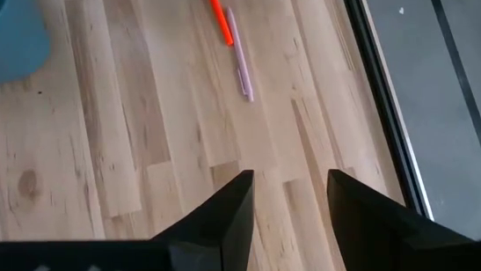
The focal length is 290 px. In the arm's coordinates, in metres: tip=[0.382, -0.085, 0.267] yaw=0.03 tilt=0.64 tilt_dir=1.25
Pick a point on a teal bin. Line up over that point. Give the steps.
Teal bin: at (14, 39)
Going straight down, the gripper lands at: (222, 194)
Error right in the image ≈ -0.214 m
Error up in the image ≈ 0.141 m
Image right, in the arm's axes = (cos(yaw), sin(yaw)) = (cos(0.03), sin(0.03)) = (1.000, 0.030)
Image up, in the arm's axes = (-sin(yaw), cos(yaw)) = (-0.030, 1.000)
Move = error right × image right + error up × image up = -0.214 × (1.000, 0.030) + 0.141 × (-0.030, 1.000) = (-0.218, 0.135) m
Goal = tip + move = (0.382, -0.085) + (-0.218, 0.135) = (0.164, 0.050) m
Distance to move = √((-0.218)² + 0.135²) = 0.256 m
Lined up before the move (within 0.02 m)? 0.256 ≥ 0.02, so no
